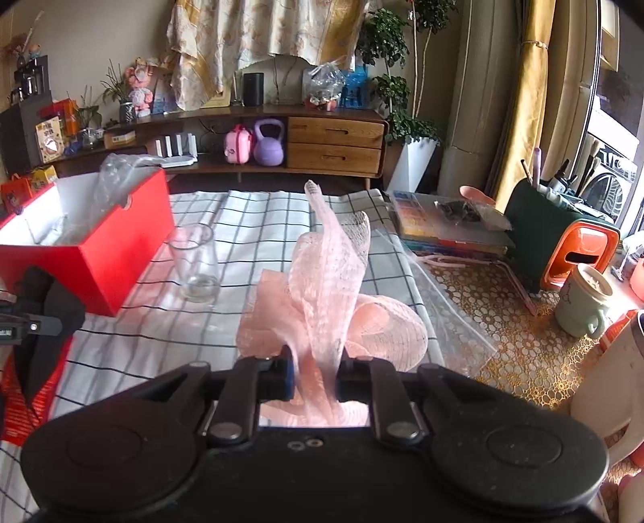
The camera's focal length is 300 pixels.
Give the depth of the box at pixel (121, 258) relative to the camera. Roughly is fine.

Roughly 312 mm.

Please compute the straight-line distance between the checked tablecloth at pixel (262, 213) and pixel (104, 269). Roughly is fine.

Roughly 283 mm.

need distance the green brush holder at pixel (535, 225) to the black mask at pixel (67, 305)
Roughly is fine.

Roughly 583 mm.

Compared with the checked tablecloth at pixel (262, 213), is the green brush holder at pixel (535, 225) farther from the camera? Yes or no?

No.

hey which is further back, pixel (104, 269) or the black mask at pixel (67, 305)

Pixel (104, 269).

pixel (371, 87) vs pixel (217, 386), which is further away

Pixel (371, 87).

